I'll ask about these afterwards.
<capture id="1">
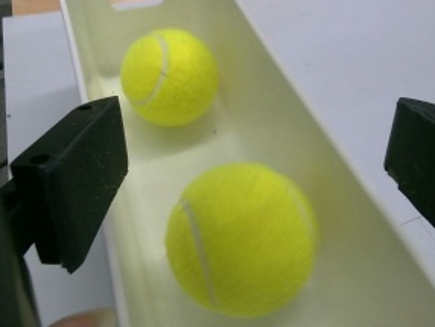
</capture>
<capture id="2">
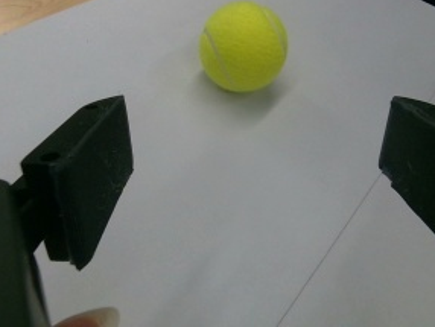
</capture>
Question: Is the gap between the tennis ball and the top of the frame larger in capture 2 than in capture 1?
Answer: No.

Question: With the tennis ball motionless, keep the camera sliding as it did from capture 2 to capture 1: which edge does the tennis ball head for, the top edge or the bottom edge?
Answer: The bottom edge.

